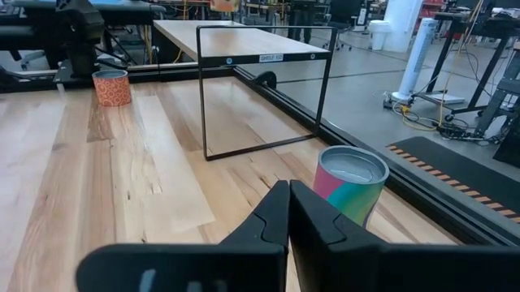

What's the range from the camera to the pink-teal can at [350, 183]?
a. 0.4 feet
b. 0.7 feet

b. 0.7 feet

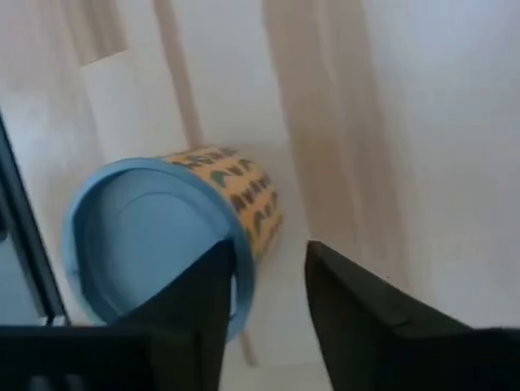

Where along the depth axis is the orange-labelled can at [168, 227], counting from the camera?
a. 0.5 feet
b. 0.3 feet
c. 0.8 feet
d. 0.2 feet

b. 0.3 feet

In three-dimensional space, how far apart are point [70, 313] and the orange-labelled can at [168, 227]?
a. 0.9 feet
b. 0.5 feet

b. 0.5 feet

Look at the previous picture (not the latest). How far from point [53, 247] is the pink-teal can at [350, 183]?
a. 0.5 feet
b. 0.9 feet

b. 0.9 feet

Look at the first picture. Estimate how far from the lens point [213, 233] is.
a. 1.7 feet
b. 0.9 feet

b. 0.9 feet

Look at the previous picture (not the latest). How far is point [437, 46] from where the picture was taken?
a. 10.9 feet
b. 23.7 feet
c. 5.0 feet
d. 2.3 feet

a. 10.9 feet

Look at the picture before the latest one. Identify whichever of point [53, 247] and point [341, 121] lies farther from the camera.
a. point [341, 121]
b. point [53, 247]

a. point [341, 121]

